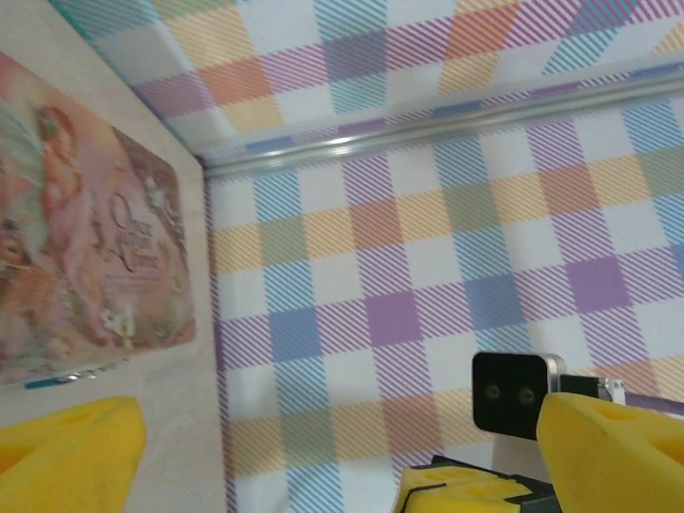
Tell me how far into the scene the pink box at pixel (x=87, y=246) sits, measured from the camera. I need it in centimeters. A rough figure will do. 27 centimeters
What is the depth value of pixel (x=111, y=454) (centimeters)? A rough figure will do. 8 centimeters
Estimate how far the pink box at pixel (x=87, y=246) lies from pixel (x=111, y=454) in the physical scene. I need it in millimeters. 228 millimeters
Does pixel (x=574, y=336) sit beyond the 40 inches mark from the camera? no
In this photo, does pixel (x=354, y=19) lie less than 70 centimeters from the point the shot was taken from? yes
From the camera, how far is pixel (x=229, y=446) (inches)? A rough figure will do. 28 inches
